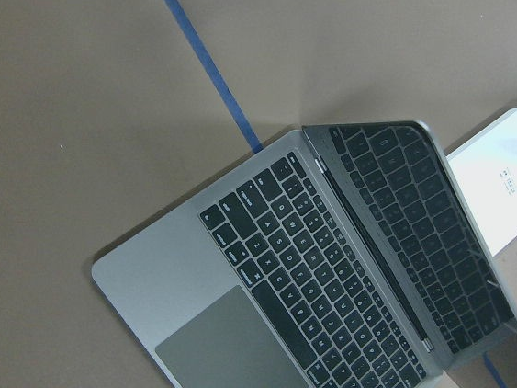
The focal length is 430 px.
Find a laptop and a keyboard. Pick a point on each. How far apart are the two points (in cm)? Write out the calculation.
Laptop: at (329, 266), depth ≈ 40.5 cm
Keyboard: at (274, 227), depth ≈ 38.5 cm
Offset across the image ≈ 6.5 cm
Depth offset = 40.5 - 38.5 = 2.0 cm
Distance = sqrt(offset across the image^2 + depth offset^2) = sqrt(6.5^2 + 2.0^2) = 6.8 cm
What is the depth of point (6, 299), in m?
0.316
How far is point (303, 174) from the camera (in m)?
0.394
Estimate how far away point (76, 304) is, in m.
0.333
